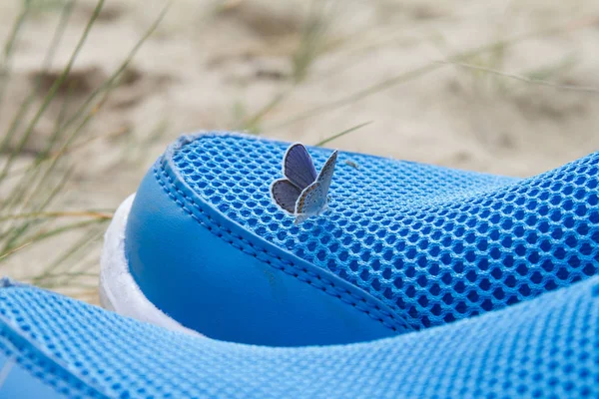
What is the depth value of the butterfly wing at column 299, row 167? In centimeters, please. Looks like 31 cm.
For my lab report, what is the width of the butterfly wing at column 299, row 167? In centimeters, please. The butterfly wing at column 299, row 167: about 1 cm.
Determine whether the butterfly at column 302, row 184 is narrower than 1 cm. no
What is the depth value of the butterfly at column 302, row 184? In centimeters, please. Somewhere near 31 cm.
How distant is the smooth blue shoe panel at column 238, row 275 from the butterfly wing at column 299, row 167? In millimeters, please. The distance is about 36 mm.
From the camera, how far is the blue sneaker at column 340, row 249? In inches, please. 12 in from the camera.
